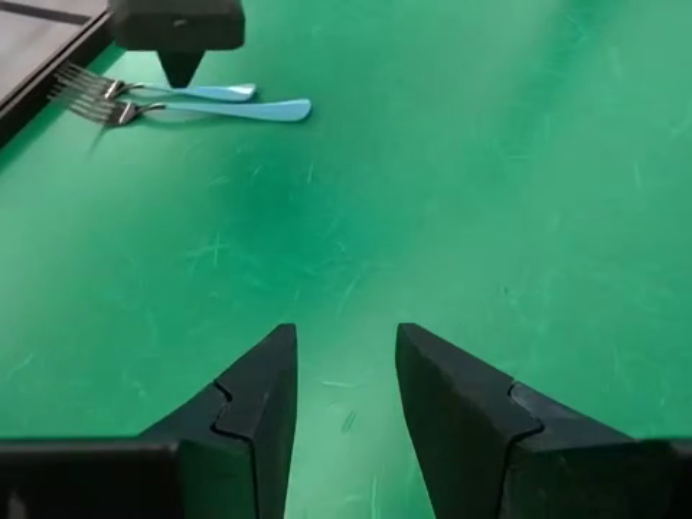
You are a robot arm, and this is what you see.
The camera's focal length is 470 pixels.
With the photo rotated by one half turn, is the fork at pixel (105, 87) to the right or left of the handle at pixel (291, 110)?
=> right
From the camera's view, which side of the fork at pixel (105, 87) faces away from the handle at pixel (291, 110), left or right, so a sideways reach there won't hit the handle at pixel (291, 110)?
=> left
